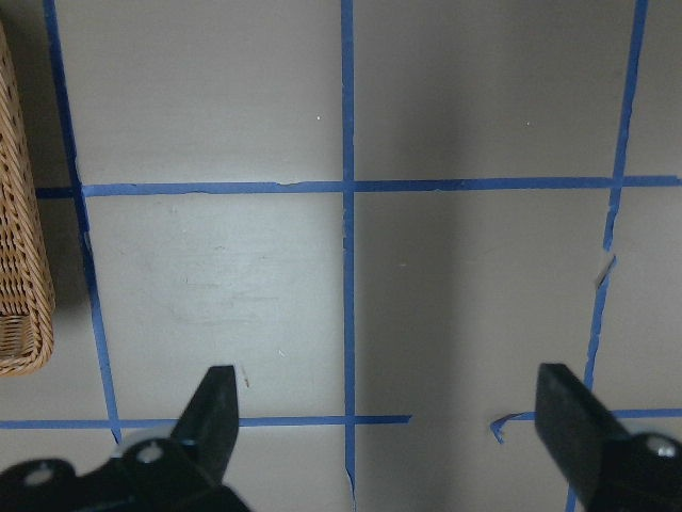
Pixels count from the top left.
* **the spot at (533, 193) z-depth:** 431 millimeters.
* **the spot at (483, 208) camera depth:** 435 millimeters.
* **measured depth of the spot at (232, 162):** 422 millimeters.
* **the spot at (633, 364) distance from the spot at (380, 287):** 256 millimeters.
